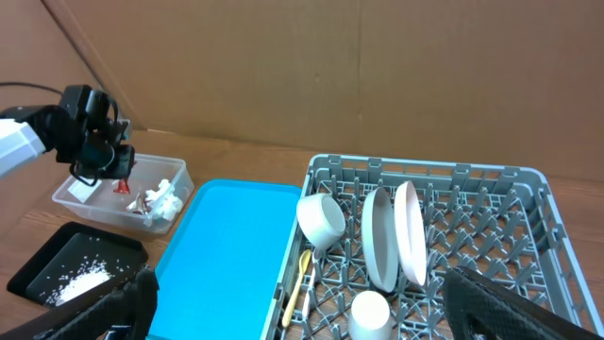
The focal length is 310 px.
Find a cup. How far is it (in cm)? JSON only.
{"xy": [319, 213], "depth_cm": 58.9}
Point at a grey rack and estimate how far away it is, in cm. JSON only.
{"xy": [495, 232], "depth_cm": 63.6}
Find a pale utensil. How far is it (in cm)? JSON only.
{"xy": [305, 258], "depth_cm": 63.3}
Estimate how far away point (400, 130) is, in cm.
76.7
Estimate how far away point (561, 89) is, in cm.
57.7
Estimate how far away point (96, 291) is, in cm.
7.2
